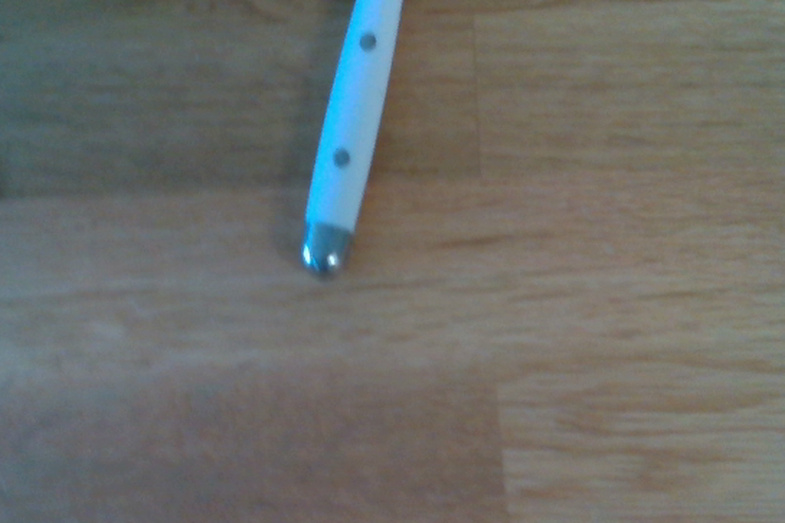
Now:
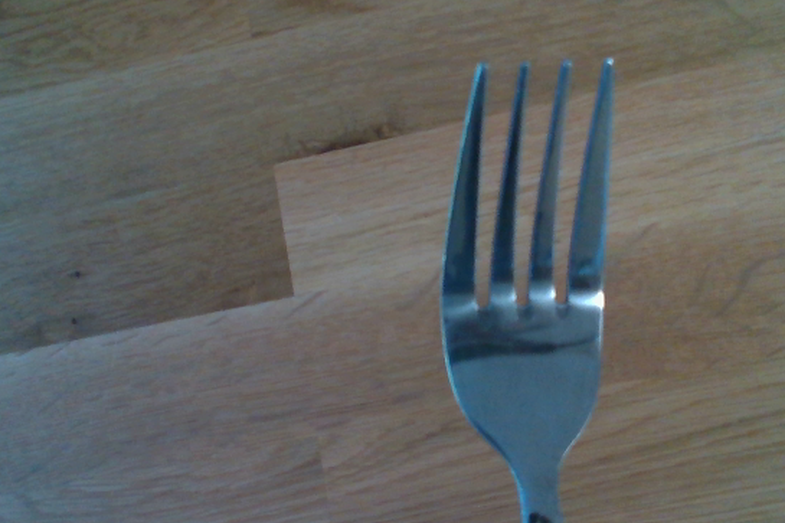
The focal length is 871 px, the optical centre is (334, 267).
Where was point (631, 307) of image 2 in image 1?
[212, 457]
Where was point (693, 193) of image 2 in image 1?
[303, 332]
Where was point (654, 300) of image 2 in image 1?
[234, 450]
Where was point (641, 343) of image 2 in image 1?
[211, 497]
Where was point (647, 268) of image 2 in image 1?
[235, 411]
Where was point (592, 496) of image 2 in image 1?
out of view
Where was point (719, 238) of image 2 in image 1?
[319, 390]
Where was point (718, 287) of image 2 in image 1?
[306, 447]
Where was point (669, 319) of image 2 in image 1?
[246, 474]
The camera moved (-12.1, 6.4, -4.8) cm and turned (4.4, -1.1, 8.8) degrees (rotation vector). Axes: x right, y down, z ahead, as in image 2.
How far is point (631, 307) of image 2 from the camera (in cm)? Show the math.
In image 1: (212, 457)
Lens distortion: small
Without the rotation = (212, 457) rotated by (-4.4, 1.1, -8.8) degrees = (263, 543)
Parallax in x = 263 - 631 = -368 px
Pixels from centre = 263 - 334 = -71 px
Depth = (focal length × move right - pixels from centre × move ahead) / parallax = (871 × (-12.1) - (-71) × (-4.8)) / (-368) = (-10539.1 - 340.8) / (-368) = -10879.9 / (-368) = 29.6 cm
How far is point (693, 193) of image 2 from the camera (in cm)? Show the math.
In image 1: (303, 332)
Lens distortion: small
Without the rotation = (303, 332) rotated by (-4.4, 1.1, -8.8) degrees = (335, 402)
Parallax in x = 335 - 693 = -358 px
Pixels from centre = 335 - 334 = 1 px
Depth = (focal length × move right - pixels from centre × move ahead) / parallax = (871 × (-12.1) - 1 × (-4.8)) / (-358) = (-10539.1 - (-4.8)) / (-358) = -10534.3 / (-358) = 29.4 cm
